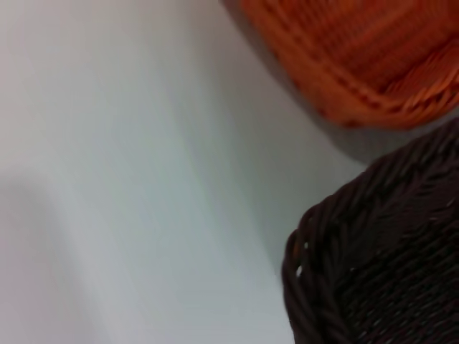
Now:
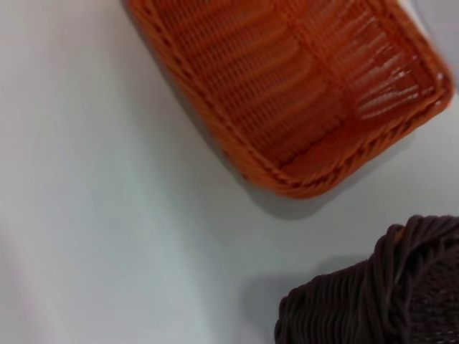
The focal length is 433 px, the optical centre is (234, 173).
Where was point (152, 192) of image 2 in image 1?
[210, 138]
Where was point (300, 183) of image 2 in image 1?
[401, 106]
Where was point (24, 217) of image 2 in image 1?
[67, 172]
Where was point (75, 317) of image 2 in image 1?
[129, 283]
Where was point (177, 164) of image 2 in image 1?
[238, 104]
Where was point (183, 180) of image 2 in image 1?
[247, 122]
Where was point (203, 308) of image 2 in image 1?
[277, 274]
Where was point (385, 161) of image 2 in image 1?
out of view
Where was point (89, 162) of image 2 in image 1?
[136, 106]
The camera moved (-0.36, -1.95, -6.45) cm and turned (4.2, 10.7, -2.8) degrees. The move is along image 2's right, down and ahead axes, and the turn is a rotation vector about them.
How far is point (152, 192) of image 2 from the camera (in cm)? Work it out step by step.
Match in image 1: (210, 138)
Lens distortion: small
Without the rotation = (210, 138) rotated by (-4.2, -10.7, 2.8) degrees = (128, 166)
Disparity in y = 166 - 192 = -26 px
Pixels from centre = 166 - 173 = -7 px
Depth = (focal length × move down - pixels from centre × move ahead) / disparity = (433 × (-1.95) - (-7) × (-6.45)) / (-26) = (-844.35 - 45.15) / (-26) = -889.5 / (-26) = 34.2 cm
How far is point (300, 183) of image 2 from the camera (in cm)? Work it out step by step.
Match in image 1: (401, 106)
Lens distortion: small
Without the rotation = (401, 106) rotated by (-4.2, -10.7, 2.8) degrees = (315, 147)
Disparity in y = 147 - 183 = -36 px
Pixels from centre = 147 - 173 = -26 px
Depth = (focal length × move down - pixels from centre × move ahead) / disparity = (433 × (-1.95) - (-26) × (-6.45)) / (-36) = (-844.35 - 167.7) / (-36) = -1012.05 / (-36) = 28.1 cm
